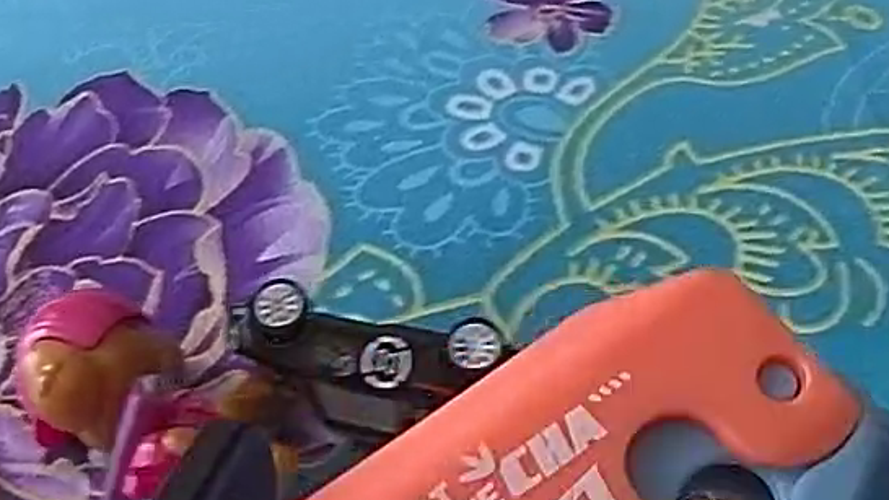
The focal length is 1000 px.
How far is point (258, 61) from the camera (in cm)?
31.6
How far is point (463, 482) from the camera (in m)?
0.095
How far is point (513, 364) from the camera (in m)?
0.104
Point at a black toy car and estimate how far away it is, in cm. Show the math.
Location: (373, 377)
Edges: (353, 436), (375, 322)
Apparent size = √((375 − 353)² + (436 − 322)²) = 116 px
Physical size ≈ 2.5 cm
Depth = focal length × physical size / apparent size = 1000 × 2.5 / 116 = 21.6 cm
